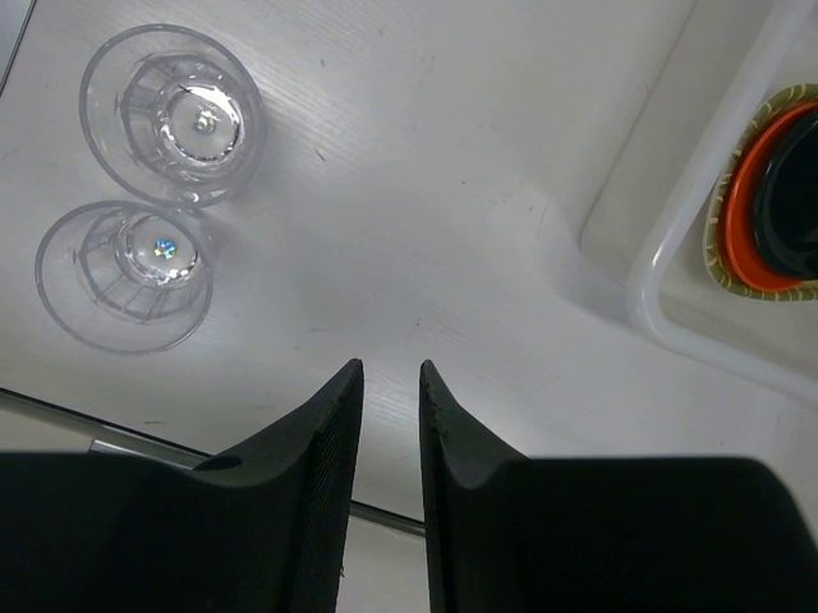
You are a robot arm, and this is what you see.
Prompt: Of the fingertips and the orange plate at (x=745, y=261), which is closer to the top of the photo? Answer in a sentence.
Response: The orange plate at (x=745, y=261) is nearer the top of the photo than the fingertips.

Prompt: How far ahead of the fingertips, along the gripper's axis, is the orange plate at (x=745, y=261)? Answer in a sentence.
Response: Only counting the approach direction, the orange plate at (x=745, y=261) is forward of the fingertip plane by 20.9 cm.

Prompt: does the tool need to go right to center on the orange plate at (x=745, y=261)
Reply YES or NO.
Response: YES.

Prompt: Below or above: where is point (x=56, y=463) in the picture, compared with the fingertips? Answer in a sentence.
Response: In the picture, point (x=56, y=463) is below the fingertips.

